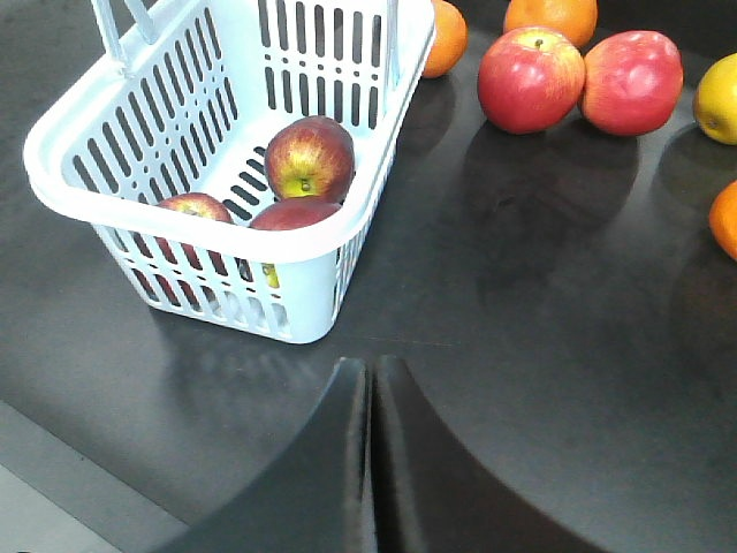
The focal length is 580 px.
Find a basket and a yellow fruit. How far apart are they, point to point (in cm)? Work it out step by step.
Basket: pixel (177, 112), depth ~ 43.1 cm
Yellow fruit: pixel (715, 100), depth ~ 47.5 cm
Offset in the image plane ~ 42.6 cm
Depth offset = 47.5 - 43.1 = 4.4 cm
Total distance = sqrt(offset in the image plane**2 + depth offset**2) = sqrt(42.6**2 + 4.4**2) = 42.8 cm
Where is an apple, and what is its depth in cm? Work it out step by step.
Pixel: (531, 69)
Opposite edges: (478, 80), (584, 80)
Size in pixels = 584 - 478 = 106 px
Physical size ~ 8.6 cm
Depth = focal length * physical size / size in pixels = 580 * 8.6 / 106 = 47.1 cm
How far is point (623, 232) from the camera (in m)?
0.493
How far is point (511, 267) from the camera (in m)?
0.468
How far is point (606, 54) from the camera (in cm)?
47.7
